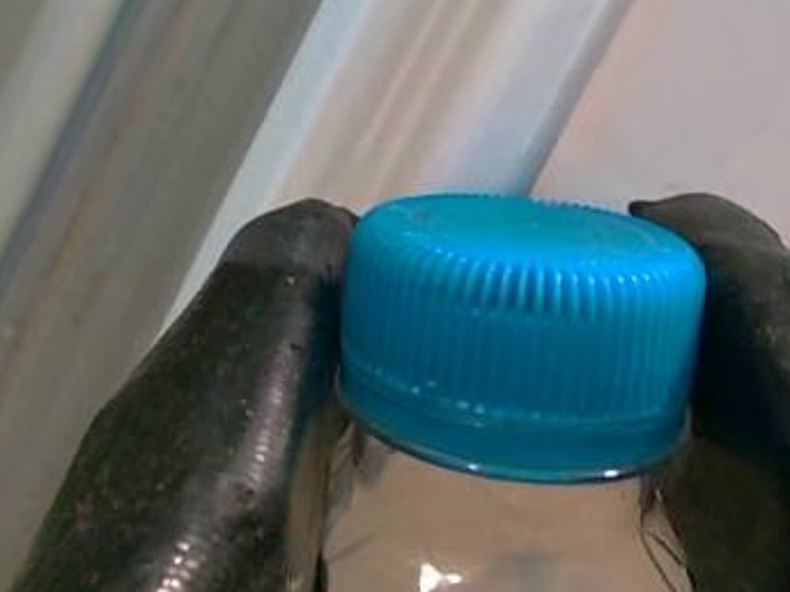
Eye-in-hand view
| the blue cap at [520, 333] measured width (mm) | 28 |
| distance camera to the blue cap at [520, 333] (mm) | 67 |
